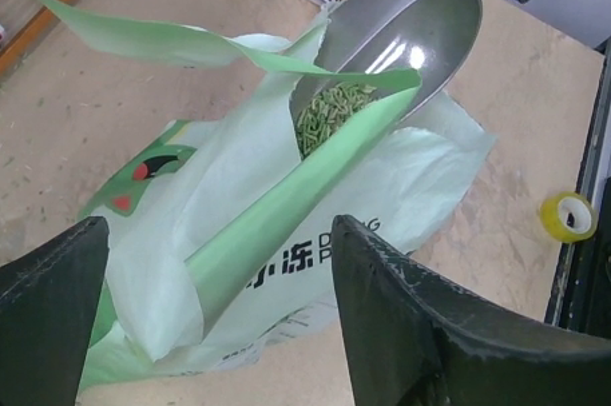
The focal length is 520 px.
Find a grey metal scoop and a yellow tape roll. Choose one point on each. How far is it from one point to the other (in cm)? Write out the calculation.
Grey metal scoop: at (415, 18), depth ≈ 24.0 cm
Yellow tape roll: at (568, 218), depth ≈ 50.9 cm
Offset in the image plane ≈ 27.5 cm
Depth offset = 50.9 - 24.0 = 26.9 cm
Distance = √(offset in the image plane² + depth offset²) = √(27.5² + 26.9²) = 38.5 cm
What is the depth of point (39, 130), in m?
0.445
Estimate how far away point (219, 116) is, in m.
0.481
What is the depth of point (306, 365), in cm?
41.1
